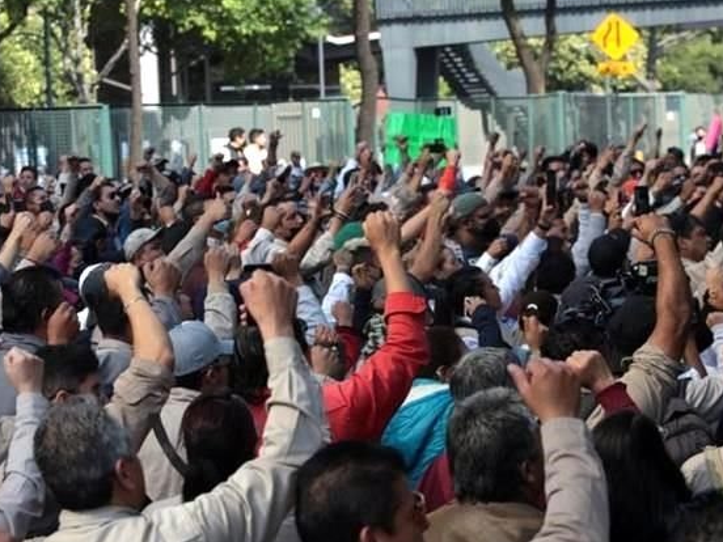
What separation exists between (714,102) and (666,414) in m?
44.0

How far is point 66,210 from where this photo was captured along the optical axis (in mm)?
15887

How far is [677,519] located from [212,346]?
3212 mm

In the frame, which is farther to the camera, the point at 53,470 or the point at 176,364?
the point at 176,364

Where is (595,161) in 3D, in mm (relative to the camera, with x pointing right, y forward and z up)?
(2245, 22944, 1050)

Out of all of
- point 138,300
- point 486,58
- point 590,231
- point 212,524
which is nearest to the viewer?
point 212,524

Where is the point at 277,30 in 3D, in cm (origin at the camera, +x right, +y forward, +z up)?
(-216, 6096, 614)

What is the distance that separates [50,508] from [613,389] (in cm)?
164

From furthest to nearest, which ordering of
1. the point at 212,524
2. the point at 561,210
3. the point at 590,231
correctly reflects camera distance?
the point at 561,210 > the point at 590,231 > the point at 212,524

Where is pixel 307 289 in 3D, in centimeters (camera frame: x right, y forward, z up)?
(-26, 1122, -9)

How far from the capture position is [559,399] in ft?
16.2

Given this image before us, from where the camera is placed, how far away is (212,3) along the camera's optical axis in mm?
58142

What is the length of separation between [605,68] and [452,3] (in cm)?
1847

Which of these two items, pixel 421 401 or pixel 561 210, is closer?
pixel 421 401

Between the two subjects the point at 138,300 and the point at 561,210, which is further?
the point at 561,210

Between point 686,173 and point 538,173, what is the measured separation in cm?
139

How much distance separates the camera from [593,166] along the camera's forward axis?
2101 centimetres

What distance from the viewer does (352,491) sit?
4.95 metres

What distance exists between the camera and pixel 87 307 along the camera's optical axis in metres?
10.8

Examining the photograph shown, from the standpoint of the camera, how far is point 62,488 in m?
5.54

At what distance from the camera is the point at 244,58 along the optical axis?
62.5 metres

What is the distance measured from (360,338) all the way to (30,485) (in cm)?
399

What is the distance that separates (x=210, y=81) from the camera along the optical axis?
71017 millimetres
